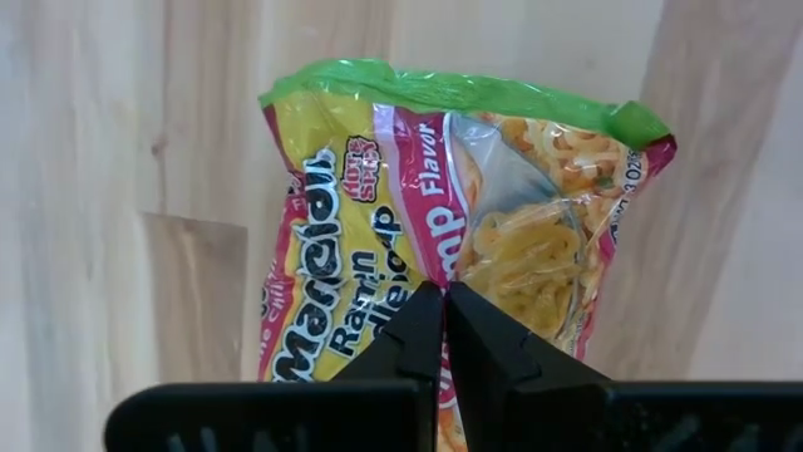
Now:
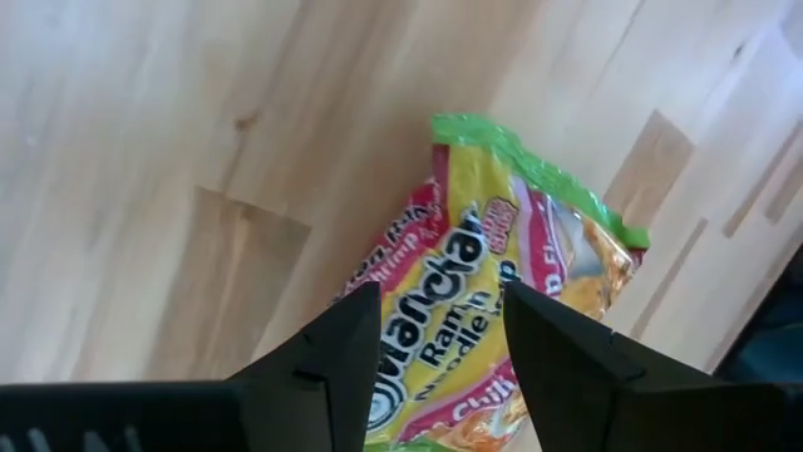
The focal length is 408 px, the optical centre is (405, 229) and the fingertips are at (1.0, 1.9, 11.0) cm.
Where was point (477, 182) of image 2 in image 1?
[304, 128]
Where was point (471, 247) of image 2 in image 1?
[321, 202]
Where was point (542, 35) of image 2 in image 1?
out of view
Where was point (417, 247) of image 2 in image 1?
[286, 220]
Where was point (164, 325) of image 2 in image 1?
[159, 339]
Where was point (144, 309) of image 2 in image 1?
[140, 326]
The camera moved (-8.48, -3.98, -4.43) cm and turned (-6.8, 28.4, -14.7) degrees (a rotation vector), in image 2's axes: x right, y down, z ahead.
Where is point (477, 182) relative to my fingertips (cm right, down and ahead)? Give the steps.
In image 1: (304, 128)
Lens distortion: small
Without the rotation = (304, 128) rotated by (6.8, -28.4, 14.7) degrees = (76, -27)
Shift in x = 76 − 477 = -401 px
Pixels from centre = 76 − 405 = -329 px
Depth = (focal length × move right − pixels from centre × move ahead) / shift = (408 × (-8.48) − (-329) × (-4.43)) / (-401) = (-3459.84 − 1457.47) / (-401) = -4917.31 / (-401) = 12.3 cm
Right of the camera = (x − centre x) × depth / focal length = (477 − 405) × 12.3 / 408 = 2.2 cm
Down from the camera = (y − centre y) × depth / focal length = (182 − 229) × 12.3 / 408 = -1.4 cm
From the fingertips = (right, down, depth) − fingertips = (2.2, -1.4, 12.3) − (1.0, 1.9, 11.0) = (1.2, -3.3, 1.3) cm
Between the fingers? no
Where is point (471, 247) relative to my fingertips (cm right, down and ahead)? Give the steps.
In image 1: (321, 202)
Lens distortion: small
Without the rotation = (321, 202) rotated by (6.8, -28.4, 14.7) degrees = (81, 80)
Shift in x = 81 − 471 = -390 px
Pixels from centre = 81 − 405 = -324 px
Depth = (focal length × move right − pixels from centre × move ahead) / shift = (408 × (-8.48) − (-324) × (-4.43)) / (-390) = (-3459.84 − 1435.32) / (-390) = -4895.16 / (-390) = 12.6 cm
Right of the camera = (x − centre x) × depth / focal length = (471 − 405) × 12.6 / 408 = 2.0 cm
Down from the camera = (y − centre y) × depth / focal length = (247 − 229) × 12.6 / 408 = 0.6 cm
From the fingertips = (right, down, depth) − fingertips = (2.0, 0.6, 12.6) − (1.0, 1.9, 11.0) = (1.0, -1.3, 1.6) cm
Between the fingers? no
